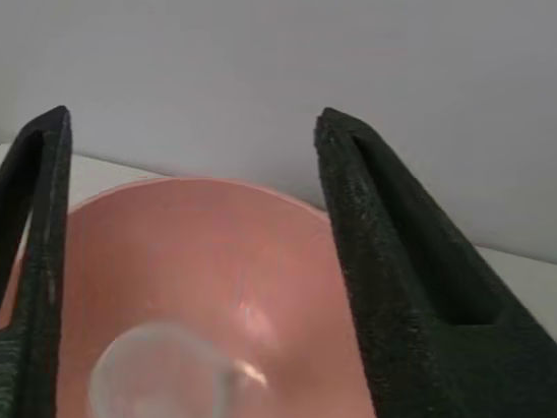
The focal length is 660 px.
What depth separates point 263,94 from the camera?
326 millimetres

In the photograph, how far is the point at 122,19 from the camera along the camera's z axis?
30.5 cm

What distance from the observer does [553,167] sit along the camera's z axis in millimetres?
331

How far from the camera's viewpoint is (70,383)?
0.27 metres

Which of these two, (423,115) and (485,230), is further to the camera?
(485,230)

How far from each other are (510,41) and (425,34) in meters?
0.03

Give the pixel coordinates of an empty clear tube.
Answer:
(160,407)

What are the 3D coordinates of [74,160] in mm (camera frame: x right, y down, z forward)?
(-124, -29, 384)

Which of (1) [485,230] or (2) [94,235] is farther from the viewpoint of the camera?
(1) [485,230]

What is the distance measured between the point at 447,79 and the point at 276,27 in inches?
3.05

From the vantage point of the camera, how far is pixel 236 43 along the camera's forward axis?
1.003 feet

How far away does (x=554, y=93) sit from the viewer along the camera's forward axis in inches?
11.84

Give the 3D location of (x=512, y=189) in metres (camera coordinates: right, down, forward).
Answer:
(0.109, -0.010, 0.346)

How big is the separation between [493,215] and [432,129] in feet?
0.21

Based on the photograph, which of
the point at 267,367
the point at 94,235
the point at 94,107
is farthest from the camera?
the point at 94,107

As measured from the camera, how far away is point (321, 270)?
27.9 centimetres

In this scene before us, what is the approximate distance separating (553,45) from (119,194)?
18.5 cm

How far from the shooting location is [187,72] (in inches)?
12.73
